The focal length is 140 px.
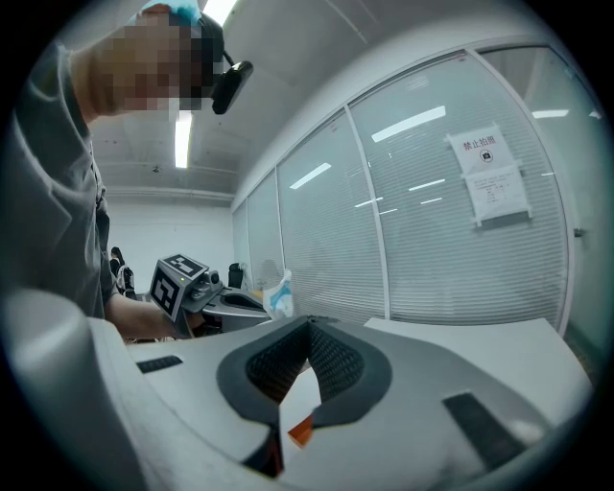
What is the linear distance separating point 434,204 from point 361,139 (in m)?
0.670

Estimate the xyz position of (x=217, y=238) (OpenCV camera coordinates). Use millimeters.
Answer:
(-2153, -64, 3097)

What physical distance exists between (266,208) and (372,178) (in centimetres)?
147.8

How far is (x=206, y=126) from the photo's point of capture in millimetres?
1842

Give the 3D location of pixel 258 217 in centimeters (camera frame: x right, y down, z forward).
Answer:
(-75.8, -36.6, 212.9)

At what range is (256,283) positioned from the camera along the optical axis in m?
2.299

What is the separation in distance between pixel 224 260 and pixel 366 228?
3254mm

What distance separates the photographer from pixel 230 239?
3271 mm

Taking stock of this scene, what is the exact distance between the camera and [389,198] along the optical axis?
0.783 metres

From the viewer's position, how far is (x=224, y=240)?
3.176 meters

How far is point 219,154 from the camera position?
256.9cm

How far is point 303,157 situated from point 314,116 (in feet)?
1.476

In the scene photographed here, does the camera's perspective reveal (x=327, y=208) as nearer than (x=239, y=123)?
Yes

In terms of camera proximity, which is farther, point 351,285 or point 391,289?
point 351,285

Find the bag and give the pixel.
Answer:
[279,292]

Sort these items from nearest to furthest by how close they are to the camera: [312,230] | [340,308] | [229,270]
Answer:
1. [340,308]
2. [312,230]
3. [229,270]

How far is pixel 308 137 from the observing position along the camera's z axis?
128.0 centimetres

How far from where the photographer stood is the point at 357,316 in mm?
961
